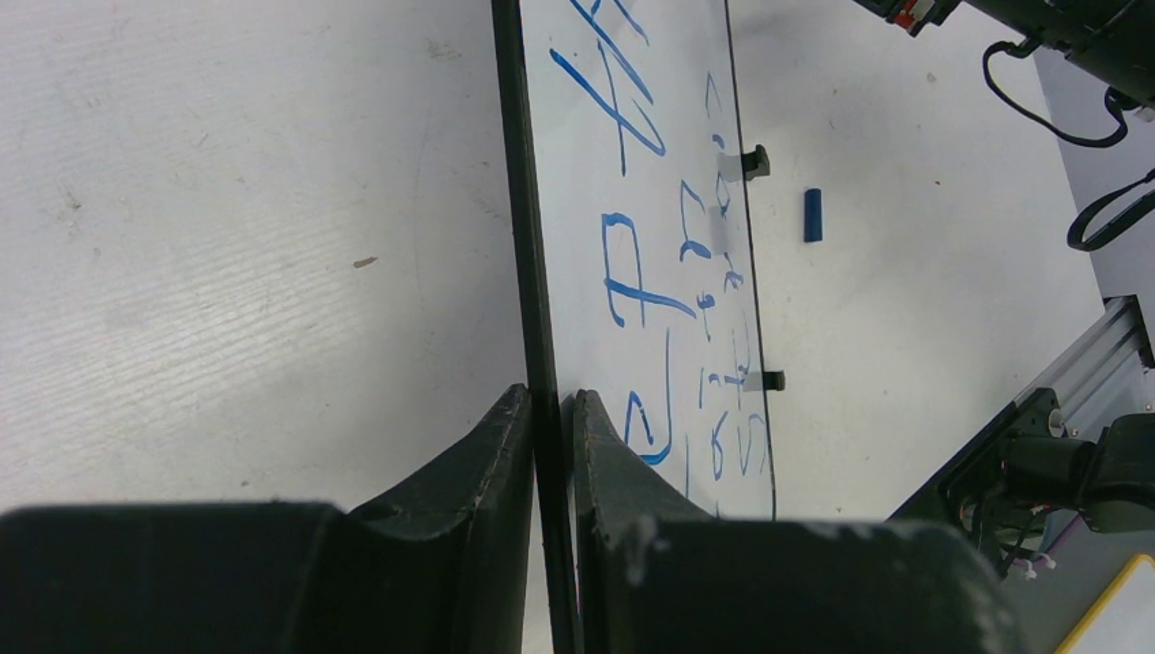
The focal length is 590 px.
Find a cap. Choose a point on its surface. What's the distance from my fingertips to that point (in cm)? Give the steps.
Where the fingertips would meet: pixel (553, 401), depth ≈ 14.9 cm
Cap: pixel (812, 215), depth ≈ 45.1 cm
Ahead = object depth - fingertip depth = 45.1 - 14.9 = 30.2 cm
Right of the fingertips ≈ 18.8 cm
Down from the fingertips ≈ -10.8 cm
Straight-line distance = sqrt(ahead^2 + right^2 + down^2) = sqrt(30.2^2 + 18.8^2 + (-10.8)^2) = 37.2 cm
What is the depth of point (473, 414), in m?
0.335
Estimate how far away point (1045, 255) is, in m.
0.604
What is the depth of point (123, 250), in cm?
26.6
